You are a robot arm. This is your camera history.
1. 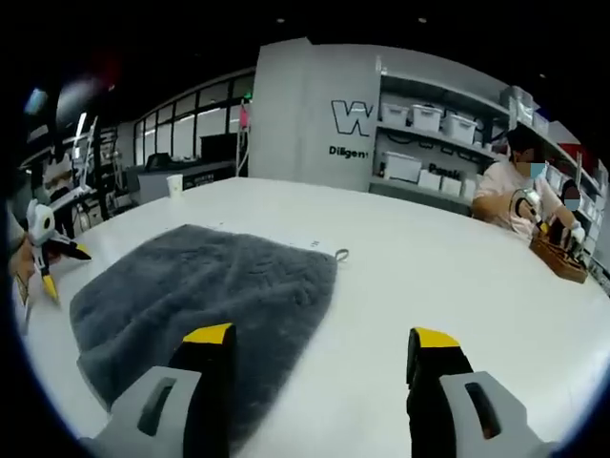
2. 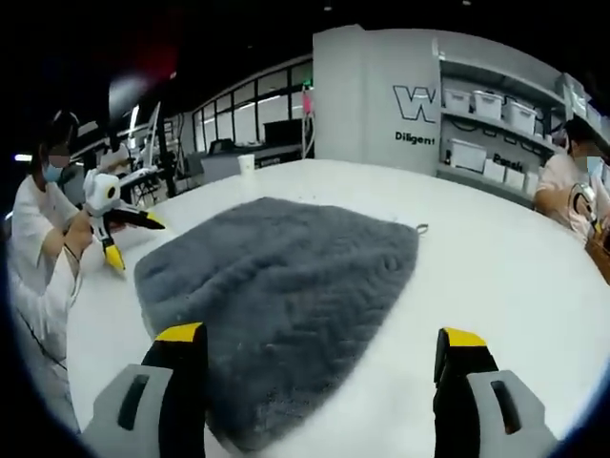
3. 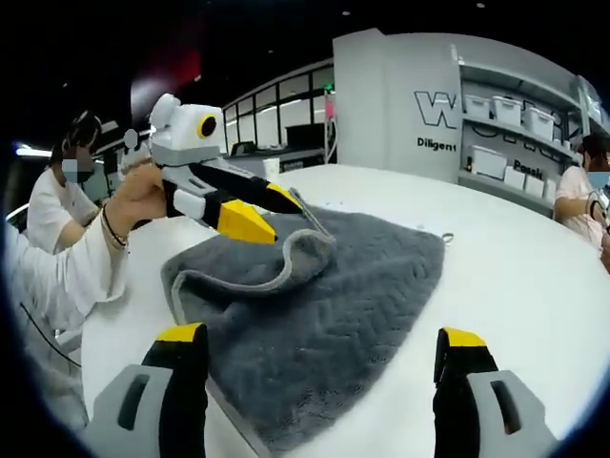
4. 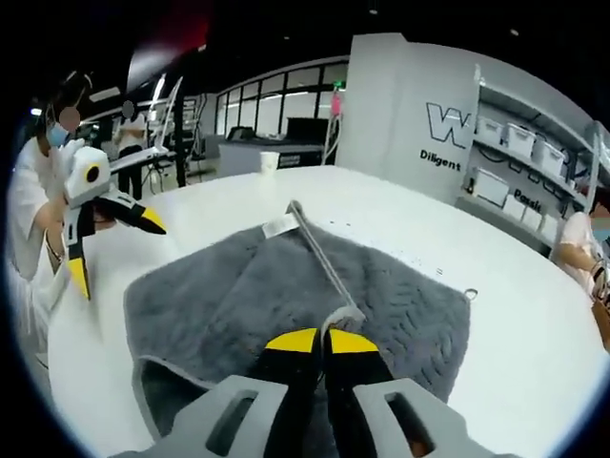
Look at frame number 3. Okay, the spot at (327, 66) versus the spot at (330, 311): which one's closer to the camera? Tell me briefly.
The spot at (330, 311), I think.
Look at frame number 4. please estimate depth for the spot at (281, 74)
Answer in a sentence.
Its depth is about 3.37 meters.
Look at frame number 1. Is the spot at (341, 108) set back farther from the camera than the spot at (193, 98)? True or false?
False
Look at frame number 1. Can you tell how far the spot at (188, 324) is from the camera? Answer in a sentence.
I'd say 0.16 meters.
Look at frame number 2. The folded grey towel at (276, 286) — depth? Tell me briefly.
0.19 meters, roughly.
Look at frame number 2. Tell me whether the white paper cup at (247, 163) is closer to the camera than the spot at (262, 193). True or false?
False
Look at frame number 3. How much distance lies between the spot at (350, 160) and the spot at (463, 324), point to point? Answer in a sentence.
The distance is about 2.75 meters.
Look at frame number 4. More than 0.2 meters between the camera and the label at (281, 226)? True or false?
True
